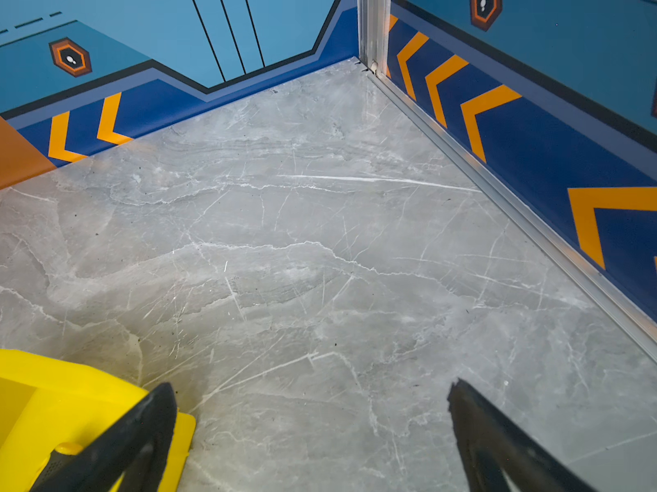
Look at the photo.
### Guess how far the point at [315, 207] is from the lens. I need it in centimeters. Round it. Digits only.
31

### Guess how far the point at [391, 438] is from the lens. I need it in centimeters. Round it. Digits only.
20

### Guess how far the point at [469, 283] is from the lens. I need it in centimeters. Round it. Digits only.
25

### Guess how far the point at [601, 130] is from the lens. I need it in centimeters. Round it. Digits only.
25

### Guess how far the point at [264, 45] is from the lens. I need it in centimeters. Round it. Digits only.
45

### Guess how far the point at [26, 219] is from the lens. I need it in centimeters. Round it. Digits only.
36

